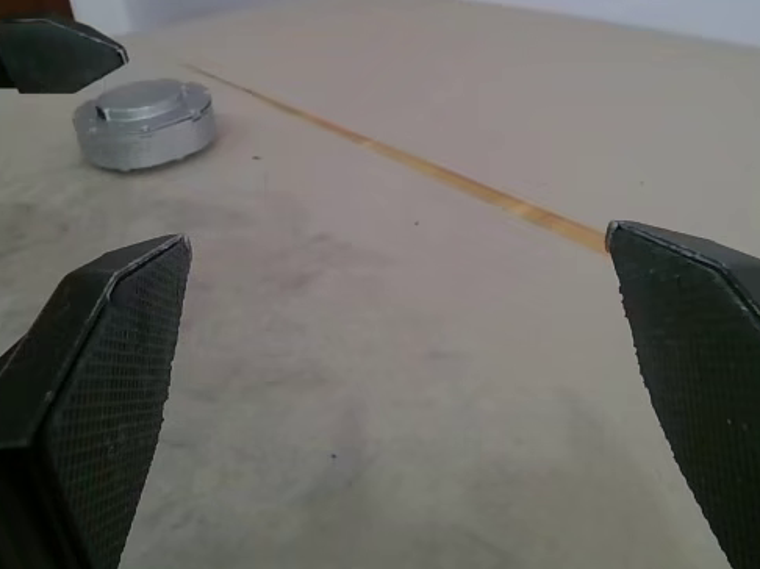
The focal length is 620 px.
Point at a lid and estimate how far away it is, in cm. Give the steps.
Pixel: (146, 122)
Edges: (77, 137), (213, 112)
Apparent size = sqrt((213 - 77)**2 + (137 - 112)**2) = 138 px
Physical size ~ 8.2 cm
Distance from the camera = focal length * physical size / apparent size = 620 * 8.2 / 138 = 36.8 cm
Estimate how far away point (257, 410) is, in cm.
20.3
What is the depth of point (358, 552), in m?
0.160
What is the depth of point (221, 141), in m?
0.403
